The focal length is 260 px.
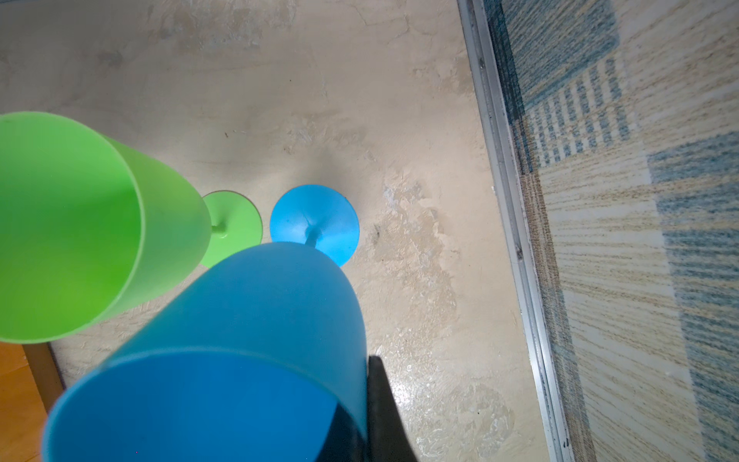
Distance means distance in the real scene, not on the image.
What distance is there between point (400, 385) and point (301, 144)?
262mm

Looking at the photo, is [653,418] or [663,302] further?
[653,418]

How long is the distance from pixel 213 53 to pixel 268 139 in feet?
0.330

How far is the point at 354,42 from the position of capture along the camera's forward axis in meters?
0.283

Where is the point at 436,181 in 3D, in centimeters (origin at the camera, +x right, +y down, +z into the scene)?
(7.8, -4.8, 28.7)

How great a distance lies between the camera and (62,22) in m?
0.258

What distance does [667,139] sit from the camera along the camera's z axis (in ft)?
0.618

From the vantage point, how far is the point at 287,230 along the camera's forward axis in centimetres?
21.3

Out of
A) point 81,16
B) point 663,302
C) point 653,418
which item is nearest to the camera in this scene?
point 663,302

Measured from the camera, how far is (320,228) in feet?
0.697

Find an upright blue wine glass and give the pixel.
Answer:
[239,339]

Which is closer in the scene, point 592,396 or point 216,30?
point 216,30

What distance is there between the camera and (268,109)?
0.273m

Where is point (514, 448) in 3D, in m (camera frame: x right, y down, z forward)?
(0.165, 0.228, 0.287)

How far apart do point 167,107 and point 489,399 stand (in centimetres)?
44.6

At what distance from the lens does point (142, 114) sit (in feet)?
0.859

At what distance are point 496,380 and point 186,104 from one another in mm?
430

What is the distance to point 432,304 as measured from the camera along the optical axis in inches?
11.14
